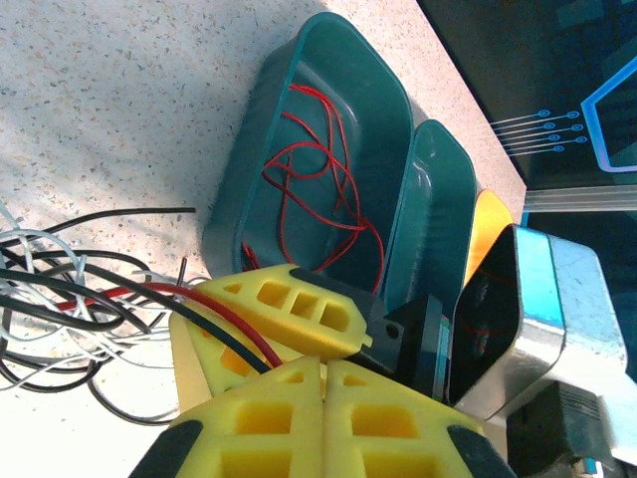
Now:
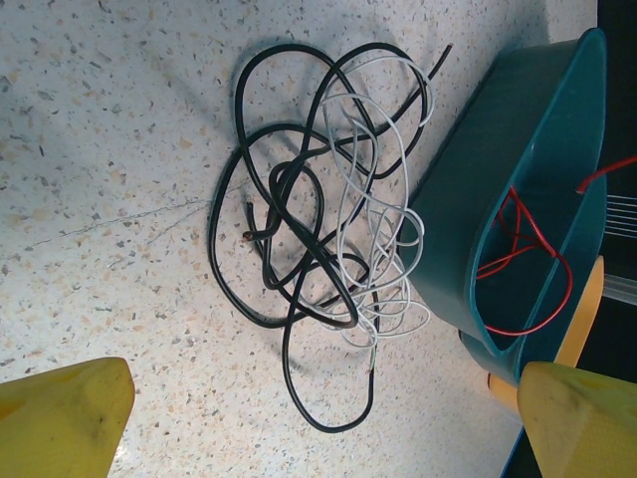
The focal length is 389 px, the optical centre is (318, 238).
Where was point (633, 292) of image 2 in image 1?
[570, 198]
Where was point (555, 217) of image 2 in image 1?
[389, 180]
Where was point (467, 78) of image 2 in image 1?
[230, 94]
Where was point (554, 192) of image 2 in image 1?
[385, 156]
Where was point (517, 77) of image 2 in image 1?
[267, 80]
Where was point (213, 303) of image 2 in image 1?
out of view
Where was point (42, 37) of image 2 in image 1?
out of view
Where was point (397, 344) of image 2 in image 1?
hidden
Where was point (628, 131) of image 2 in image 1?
[484, 59]
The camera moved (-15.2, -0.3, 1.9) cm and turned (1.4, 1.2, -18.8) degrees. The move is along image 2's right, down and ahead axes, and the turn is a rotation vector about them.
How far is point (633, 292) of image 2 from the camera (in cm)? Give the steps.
Match in image 1: (570, 198)
Lens distortion: small
With the camera's turn undone = (570, 198) rotated by (-1.4, -1.2, 18.8) degrees = (557, 289)
Parallax in x = 557 − 633 = -76 px
Pixels from centre = 557 − 318 = 239 px
Depth = (focal length × move right − pixels from centre × move ahead) / parallax = (389 × (-15.2) − 239 × 1.9) / (-76) = (-5912.8 − 454.1) / (-76) = -6366.9 / (-76) = 83.8 cm
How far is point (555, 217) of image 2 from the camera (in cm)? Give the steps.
Match in image 1: (389, 180)
Lens distortion: small
With the camera's turn undone = (389, 180) rotated by (-1.4, -1.2, 18.8) degrees = (394, 214)
Parallax in x = 394 − 555 = -161 px
Pixels from centre = 394 − 318 = 76 px
Depth = (focal length × move right − pixels from centre × move ahead) / parallax = (389 × (-15.2) − 76 × 1.9) / (-161) = (-5912.8 − 144.4) / (-161) = -6057.2 / (-161) = 37.6 cm
